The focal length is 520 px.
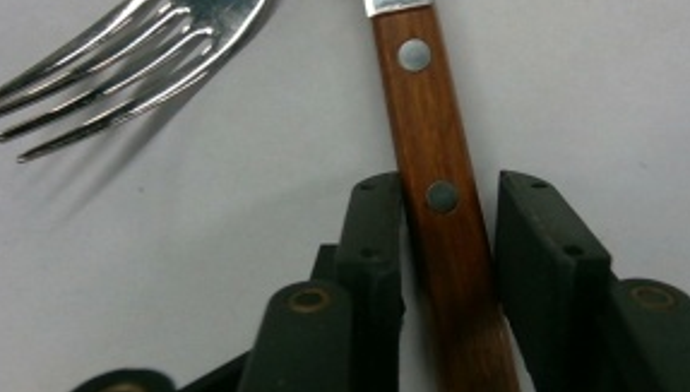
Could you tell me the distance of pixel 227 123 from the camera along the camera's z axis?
0.113 metres

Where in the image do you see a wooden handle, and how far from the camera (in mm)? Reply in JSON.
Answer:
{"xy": [450, 289], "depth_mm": 88}

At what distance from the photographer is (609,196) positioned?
0.345 ft

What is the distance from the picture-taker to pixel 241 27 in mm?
113

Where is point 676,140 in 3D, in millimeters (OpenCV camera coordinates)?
(71, -12, 104)

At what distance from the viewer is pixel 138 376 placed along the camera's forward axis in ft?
0.205

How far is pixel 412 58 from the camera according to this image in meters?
0.090

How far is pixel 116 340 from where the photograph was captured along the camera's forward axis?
4.48 inches

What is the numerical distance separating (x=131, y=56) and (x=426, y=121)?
0.066 m

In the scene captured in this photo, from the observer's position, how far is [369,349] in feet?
0.235

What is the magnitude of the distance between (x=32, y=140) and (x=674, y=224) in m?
0.137

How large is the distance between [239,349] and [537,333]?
63mm

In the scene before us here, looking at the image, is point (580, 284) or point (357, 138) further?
point (357, 138)

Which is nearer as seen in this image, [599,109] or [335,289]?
[335,289]

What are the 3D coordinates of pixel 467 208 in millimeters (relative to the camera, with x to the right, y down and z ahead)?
(21, 2, 88)

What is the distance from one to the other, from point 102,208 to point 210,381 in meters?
0.063

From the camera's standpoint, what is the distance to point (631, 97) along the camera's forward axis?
0.105 m

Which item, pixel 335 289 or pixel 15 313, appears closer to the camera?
pixel 335 289
